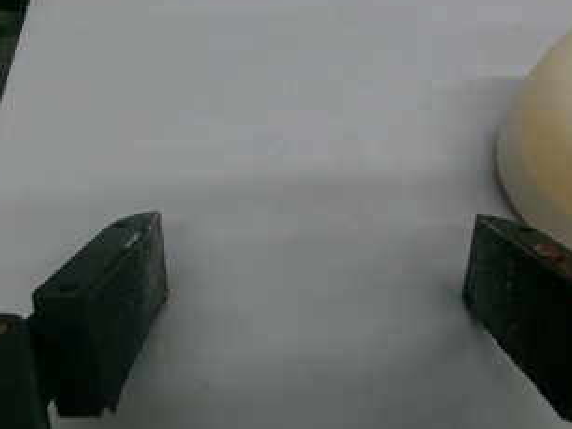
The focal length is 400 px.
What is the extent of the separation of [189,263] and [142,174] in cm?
3.3

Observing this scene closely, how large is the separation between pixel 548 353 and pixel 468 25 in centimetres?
12.6

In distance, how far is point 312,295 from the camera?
103 millimetres

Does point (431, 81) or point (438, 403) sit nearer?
point (438, 403)

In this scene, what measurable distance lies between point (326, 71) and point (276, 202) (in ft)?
0.18

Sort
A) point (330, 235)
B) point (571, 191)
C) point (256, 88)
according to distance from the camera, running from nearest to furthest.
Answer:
1. point (571, 191)
2. point (330, 235)
3. point (256, 88)

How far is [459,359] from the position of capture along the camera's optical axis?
3.79 inches

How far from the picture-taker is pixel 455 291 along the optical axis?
0.342 ft

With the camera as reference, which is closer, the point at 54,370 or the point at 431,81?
the point at 54,370

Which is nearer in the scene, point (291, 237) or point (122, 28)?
point (291, 237)

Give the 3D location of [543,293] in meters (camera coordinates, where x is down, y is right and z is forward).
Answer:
(0.014, 0.044, 0.070)

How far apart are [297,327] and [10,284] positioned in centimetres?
7.4

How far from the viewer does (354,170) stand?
12.1 cm

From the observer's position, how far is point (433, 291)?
0.341 feet

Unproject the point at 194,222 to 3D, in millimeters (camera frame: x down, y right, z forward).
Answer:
(2, -26, 112)

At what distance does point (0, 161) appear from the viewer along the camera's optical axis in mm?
120

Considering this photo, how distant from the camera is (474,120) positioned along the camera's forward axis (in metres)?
0.13

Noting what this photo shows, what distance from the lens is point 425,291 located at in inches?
4.10

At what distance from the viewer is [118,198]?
115 mm

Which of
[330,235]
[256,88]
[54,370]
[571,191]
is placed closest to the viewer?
[54,370]

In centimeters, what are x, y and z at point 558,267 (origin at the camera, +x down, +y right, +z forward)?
(0.9, 4.5, 6.8)

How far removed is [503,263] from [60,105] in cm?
13.5

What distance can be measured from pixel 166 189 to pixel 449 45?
0.11 m
